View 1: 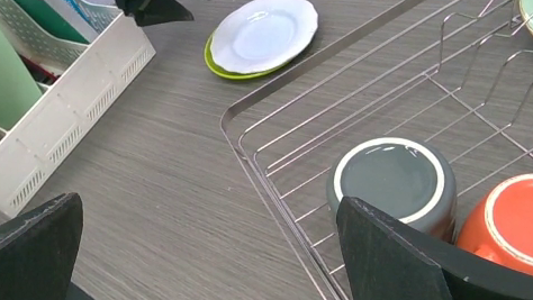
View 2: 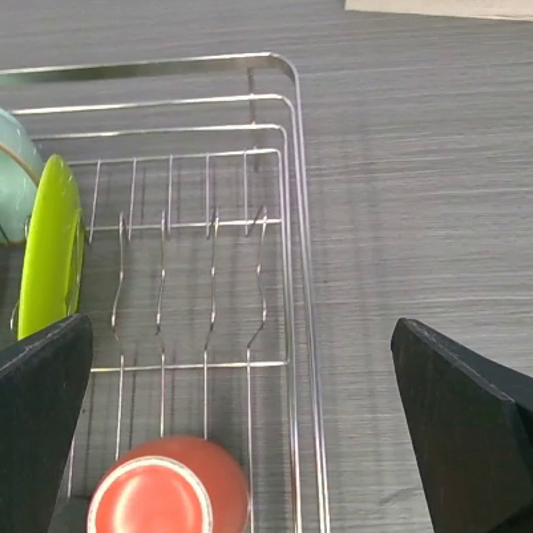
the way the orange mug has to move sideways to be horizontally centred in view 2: right.
